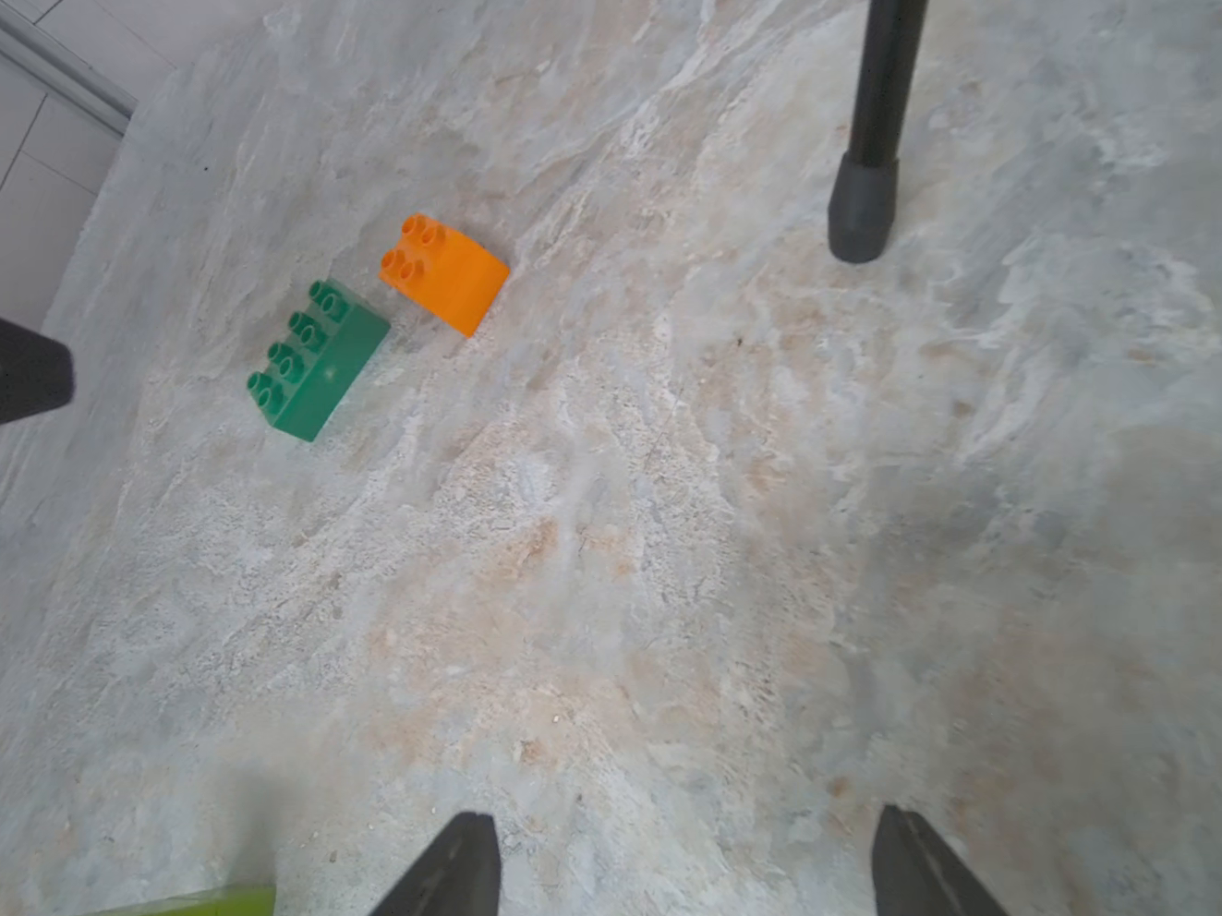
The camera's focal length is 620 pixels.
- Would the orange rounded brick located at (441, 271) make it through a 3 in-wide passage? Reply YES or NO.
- YES
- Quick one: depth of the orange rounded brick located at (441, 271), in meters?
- about 0.249 m
